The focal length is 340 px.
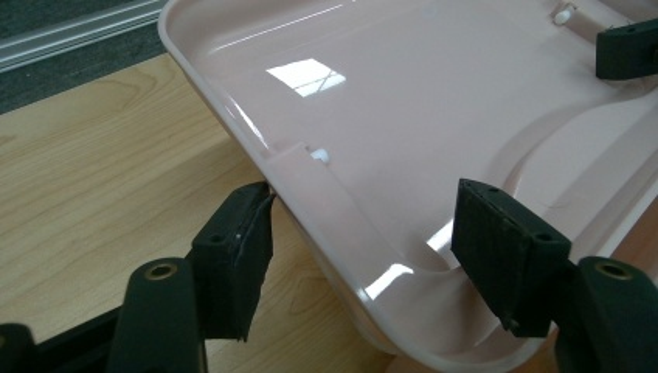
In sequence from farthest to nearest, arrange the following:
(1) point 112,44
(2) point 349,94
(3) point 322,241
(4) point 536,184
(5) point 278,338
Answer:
(1) point 112,44, (5) point 278,338, (2) point 349,94, (4) point 536,184, (3) point 322,241

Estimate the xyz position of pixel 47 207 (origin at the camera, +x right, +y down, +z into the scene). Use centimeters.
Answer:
(-15.0, 1.1, 17.8)

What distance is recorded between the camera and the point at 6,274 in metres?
0.164

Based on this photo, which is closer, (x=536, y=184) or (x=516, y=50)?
(x=536, y=184)

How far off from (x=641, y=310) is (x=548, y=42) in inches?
7.09

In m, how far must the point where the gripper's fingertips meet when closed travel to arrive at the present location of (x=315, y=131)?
0.034

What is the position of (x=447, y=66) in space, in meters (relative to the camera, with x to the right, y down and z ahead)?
(0.062, -0.063, 0.176)

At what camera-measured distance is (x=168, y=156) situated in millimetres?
202

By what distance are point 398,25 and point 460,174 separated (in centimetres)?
9.6

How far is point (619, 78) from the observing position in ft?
0.515

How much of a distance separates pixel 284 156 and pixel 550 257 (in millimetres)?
66

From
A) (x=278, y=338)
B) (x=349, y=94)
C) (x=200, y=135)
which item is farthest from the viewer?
(x=200, y=135)

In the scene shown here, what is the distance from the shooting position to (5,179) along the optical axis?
0.179m

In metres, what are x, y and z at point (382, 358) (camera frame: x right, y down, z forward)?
(0.029, 0.094, 0.184)

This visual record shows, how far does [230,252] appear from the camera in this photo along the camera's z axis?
6.8 cm

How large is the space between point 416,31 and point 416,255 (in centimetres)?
13.7

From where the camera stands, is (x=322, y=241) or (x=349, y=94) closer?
(x=322, y=241)

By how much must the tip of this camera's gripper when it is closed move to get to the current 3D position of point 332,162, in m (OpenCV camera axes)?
(-0.008, -0.016, 0.004)

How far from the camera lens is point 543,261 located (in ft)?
0.222

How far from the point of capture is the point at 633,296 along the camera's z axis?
5.7 centimetres

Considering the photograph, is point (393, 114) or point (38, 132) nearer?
point (393, 114)

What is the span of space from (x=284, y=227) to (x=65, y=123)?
0.142 m

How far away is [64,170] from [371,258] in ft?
0.620

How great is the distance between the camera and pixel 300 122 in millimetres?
127

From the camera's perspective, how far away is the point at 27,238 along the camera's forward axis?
0.171 meters

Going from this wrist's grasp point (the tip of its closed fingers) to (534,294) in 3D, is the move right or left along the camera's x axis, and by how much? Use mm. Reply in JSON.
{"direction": "right", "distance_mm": 34}

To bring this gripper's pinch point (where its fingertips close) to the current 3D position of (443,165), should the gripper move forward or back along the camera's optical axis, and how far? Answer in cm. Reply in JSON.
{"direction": "forward", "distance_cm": 2.0}
